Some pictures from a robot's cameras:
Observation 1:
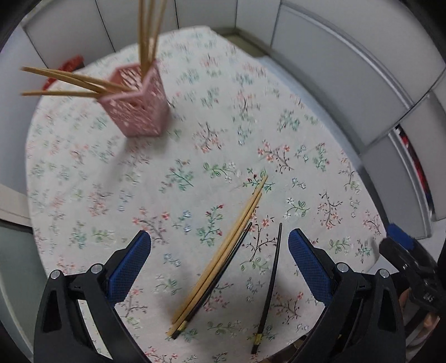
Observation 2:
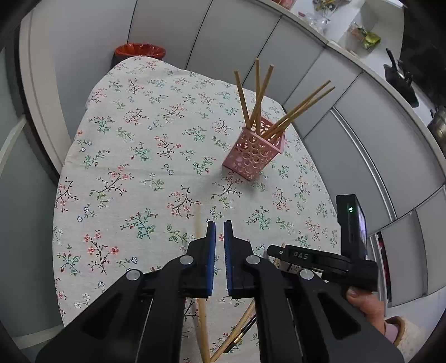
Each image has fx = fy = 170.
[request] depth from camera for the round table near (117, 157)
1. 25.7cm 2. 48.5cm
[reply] 1
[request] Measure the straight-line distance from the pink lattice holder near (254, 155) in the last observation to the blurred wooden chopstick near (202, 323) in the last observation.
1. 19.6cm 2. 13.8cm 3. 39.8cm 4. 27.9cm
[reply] 4
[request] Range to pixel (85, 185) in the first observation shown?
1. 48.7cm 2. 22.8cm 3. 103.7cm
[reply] 2
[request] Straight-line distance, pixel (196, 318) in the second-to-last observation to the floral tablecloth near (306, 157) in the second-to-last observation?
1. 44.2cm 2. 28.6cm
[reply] 2
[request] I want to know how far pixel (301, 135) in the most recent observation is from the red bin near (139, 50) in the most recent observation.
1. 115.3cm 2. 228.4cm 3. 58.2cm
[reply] 1
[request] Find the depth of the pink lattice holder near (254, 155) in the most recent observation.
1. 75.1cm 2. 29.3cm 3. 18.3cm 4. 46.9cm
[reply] 2
